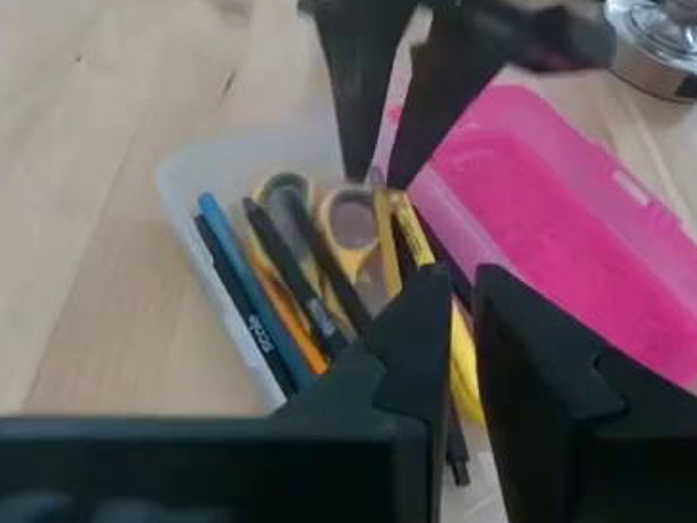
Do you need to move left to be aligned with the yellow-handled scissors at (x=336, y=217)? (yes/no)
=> yes
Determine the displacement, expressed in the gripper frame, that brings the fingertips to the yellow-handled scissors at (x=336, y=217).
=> left: 4.6 cm / down: 7.1 cm / forward: 21.0 cm
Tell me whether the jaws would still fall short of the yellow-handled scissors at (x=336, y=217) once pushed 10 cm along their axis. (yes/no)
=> yes
